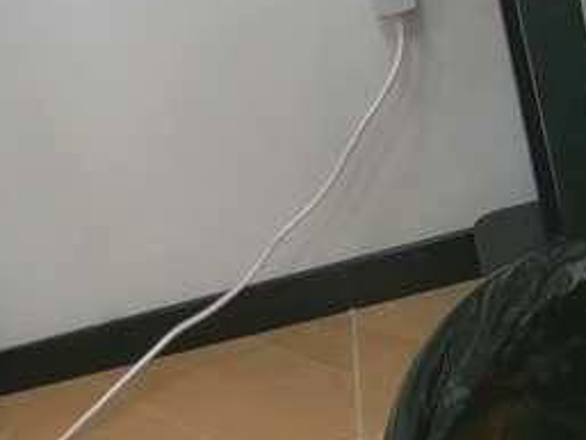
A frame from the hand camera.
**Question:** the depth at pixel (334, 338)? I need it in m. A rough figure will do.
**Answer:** 0.97

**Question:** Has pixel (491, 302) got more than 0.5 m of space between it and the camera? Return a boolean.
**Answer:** False

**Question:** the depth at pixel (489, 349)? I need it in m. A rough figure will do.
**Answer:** 0.25

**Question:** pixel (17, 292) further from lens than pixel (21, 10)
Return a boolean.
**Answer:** True

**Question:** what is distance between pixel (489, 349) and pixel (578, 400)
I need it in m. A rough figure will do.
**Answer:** 0.07

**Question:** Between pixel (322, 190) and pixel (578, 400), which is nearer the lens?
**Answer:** pixel (578, 400)

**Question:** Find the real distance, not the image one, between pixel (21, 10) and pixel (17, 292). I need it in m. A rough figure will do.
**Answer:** 0.32

